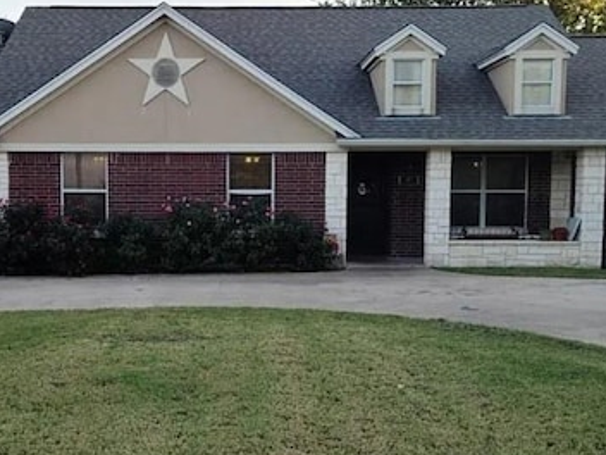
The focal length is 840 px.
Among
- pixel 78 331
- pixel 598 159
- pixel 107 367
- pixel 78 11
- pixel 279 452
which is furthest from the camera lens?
pixel 78 11

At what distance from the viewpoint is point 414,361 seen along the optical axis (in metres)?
6.68

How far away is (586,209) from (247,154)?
6.80 metres

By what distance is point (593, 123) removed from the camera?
689 inches

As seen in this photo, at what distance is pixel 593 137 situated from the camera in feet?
55.9

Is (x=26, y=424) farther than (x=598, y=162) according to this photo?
No

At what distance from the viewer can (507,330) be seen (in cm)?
858

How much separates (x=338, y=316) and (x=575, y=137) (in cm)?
954

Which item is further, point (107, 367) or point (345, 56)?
point (345, 56)

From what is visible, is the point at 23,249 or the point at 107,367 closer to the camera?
the point at 107,367

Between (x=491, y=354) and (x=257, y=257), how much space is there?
8.90m

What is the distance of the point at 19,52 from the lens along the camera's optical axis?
18.6 meters

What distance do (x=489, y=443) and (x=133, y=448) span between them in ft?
6.39

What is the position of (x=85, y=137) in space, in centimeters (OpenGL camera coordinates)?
(-419, 174, -1609)

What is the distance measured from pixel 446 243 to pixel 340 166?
265 cm

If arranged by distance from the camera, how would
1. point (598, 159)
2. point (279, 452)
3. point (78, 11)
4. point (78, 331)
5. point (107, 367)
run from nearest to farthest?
1. point (279, 452)
2. point (107, 367)
3. point (78, 331)
4. point (598, 159)
5. point (78, 11)

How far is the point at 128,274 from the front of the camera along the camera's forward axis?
1495cm

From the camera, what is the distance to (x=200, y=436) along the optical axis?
4.61 meters

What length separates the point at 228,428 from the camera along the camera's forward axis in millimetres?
4784

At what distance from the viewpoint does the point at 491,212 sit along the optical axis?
60.9 feet

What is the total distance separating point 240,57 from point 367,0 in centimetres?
2091

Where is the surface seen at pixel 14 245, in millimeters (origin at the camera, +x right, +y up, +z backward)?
(-5153, -314, -14751)

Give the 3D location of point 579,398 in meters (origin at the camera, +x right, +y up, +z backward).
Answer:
(1.79, -1.12, -5.61)
